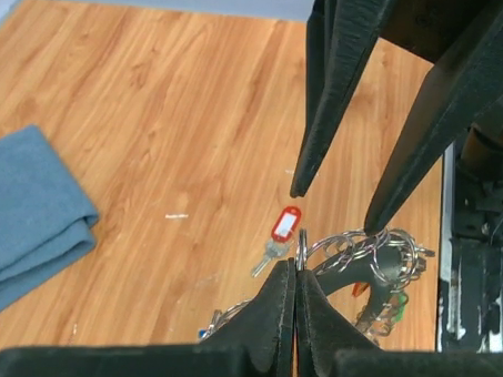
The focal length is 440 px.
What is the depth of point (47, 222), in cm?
47.4
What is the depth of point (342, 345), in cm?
8.0
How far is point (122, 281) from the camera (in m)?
0.46
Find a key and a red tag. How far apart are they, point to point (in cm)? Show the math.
Key: pixel (275, 250), depth ≈ 47.0 cm
Red tag: pixel (291, 215), depth ≈ 49.0 cm
Offset across the image ≈ 4.1 cm
Depth offset = 49.0 − 47.0 = 2.0 cm
Straight-line distance = √(offset across the image² + depth offset²) = √(4.1² + 2.0²) = 4.6 cm
